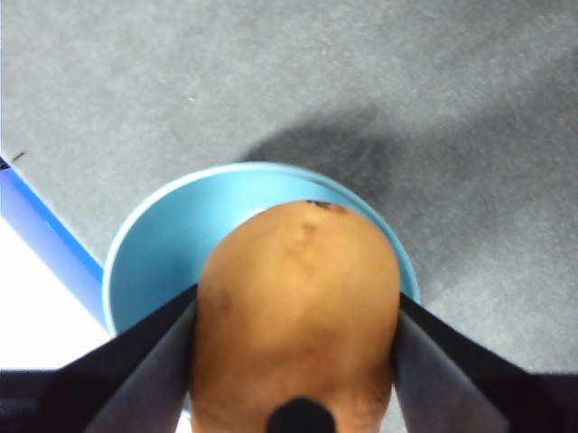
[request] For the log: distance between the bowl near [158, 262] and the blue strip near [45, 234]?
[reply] 86 millimeters
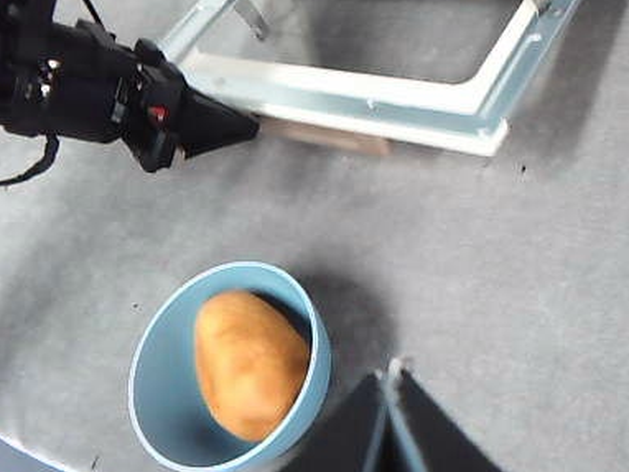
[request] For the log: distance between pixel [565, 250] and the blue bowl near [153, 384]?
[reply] 251 millimeters
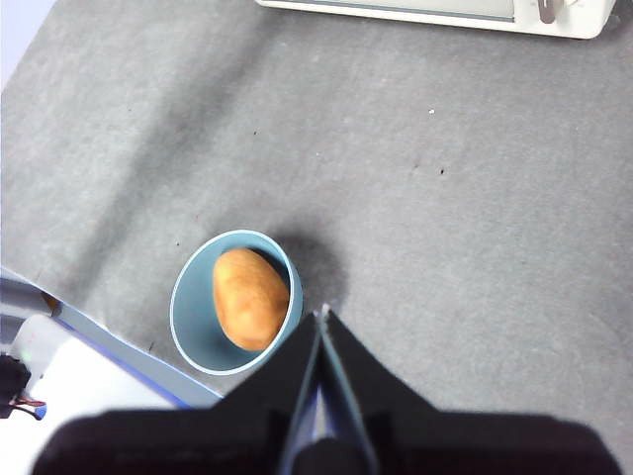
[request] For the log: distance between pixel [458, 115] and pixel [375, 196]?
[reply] 103 millimeters
